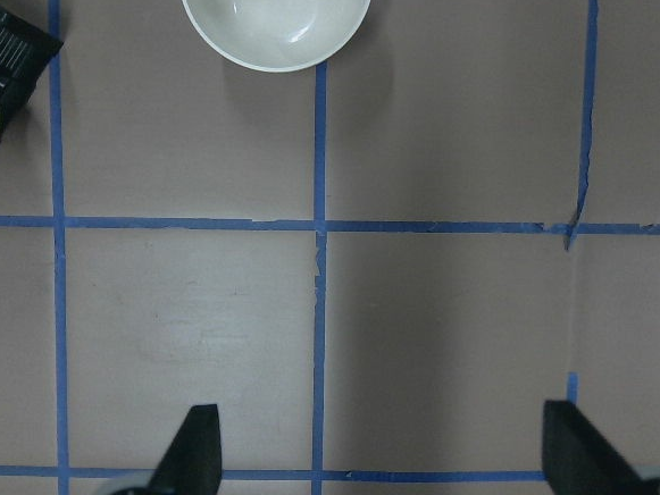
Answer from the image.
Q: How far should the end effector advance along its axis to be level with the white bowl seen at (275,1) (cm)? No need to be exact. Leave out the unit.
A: 33
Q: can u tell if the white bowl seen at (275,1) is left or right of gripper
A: left
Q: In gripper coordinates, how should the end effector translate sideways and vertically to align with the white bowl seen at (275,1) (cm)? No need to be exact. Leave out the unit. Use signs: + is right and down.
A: -7, -22
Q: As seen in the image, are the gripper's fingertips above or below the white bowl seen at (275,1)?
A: below
